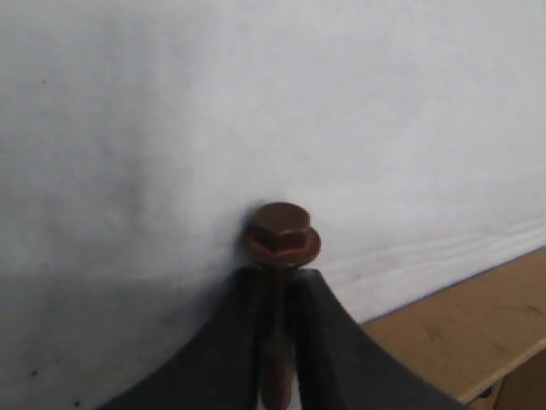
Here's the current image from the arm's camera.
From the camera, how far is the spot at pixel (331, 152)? 121 mm
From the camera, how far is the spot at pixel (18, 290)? 87 mm
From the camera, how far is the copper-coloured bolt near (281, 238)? 102 mm
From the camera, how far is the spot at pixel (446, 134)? 147 mm
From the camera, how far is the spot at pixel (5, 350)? 89 mm
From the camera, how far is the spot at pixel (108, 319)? 100 mm
